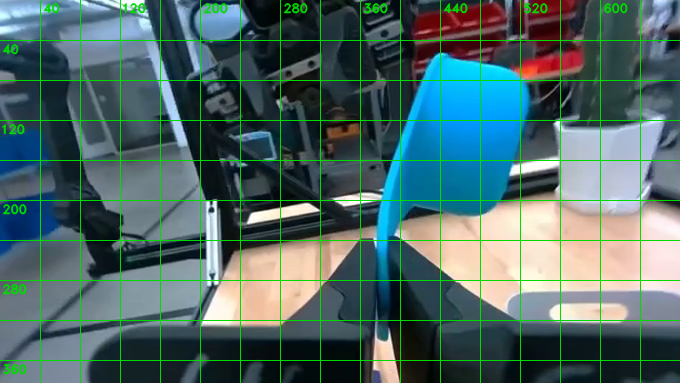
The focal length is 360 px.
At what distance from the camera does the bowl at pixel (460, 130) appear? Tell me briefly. Somewhere near 0.130 metres.
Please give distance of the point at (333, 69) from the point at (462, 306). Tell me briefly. Straight line: 0.210 metres.
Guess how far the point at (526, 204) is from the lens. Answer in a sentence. The depth is 0.637 metres.
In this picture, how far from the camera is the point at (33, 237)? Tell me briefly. Somewhere near 3.180 metres.
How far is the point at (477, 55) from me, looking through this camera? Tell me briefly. Looks like 3.728 metres.
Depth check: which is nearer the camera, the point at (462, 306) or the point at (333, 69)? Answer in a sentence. The point at (462, 306) is closer to the camera.
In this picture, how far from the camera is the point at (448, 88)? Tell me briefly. Estimated at 0.131 metres.
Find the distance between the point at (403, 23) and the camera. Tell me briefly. Maybe 0.267 metres.
